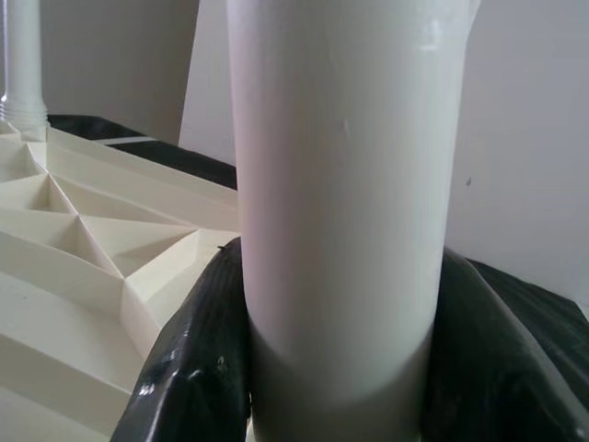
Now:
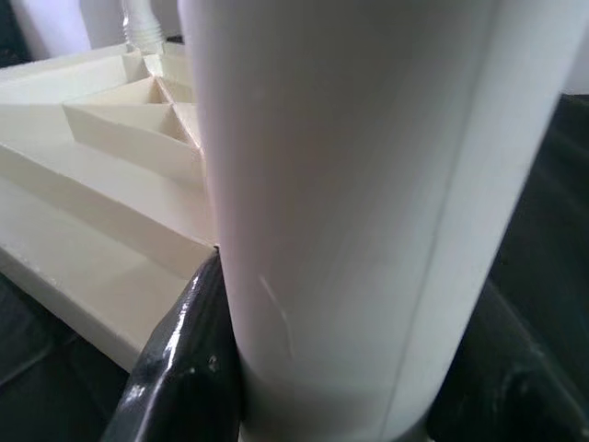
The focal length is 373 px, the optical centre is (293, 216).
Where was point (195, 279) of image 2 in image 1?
on the gripper
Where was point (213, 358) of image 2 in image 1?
on the gripper
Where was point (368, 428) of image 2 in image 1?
out of view
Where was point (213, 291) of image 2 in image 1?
on the gripper
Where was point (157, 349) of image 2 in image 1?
on the gripper
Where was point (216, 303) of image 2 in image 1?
on the gripper
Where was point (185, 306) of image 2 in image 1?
on the gripper
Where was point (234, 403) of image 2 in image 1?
on the gripper
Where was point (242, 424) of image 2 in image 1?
on the gripper
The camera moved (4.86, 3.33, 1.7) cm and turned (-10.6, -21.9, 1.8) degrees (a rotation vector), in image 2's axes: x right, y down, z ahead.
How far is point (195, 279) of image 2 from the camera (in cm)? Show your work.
In image 1: it moves with the camera, so can't triangulate
Depth ≈ 7.0 cm
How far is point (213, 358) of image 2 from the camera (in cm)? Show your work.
In image 1: it moves with the camera, so can't triangulate
Depth ≈ 5.7 cm
